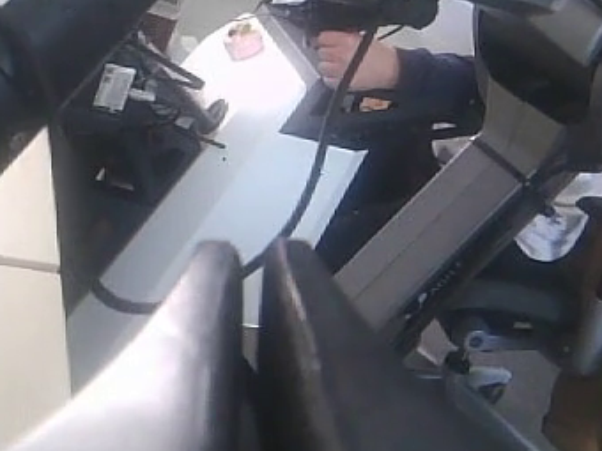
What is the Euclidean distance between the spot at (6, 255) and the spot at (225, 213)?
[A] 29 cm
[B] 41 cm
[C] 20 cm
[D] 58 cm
B
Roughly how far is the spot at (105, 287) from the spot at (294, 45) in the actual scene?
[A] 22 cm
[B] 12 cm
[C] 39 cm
C
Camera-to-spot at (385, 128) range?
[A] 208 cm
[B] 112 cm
B
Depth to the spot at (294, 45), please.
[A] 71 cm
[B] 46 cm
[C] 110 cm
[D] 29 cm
C
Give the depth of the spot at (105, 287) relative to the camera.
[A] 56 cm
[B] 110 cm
B
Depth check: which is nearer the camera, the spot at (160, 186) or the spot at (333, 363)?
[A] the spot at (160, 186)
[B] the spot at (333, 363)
B
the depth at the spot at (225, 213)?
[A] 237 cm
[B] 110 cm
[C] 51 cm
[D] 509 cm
B
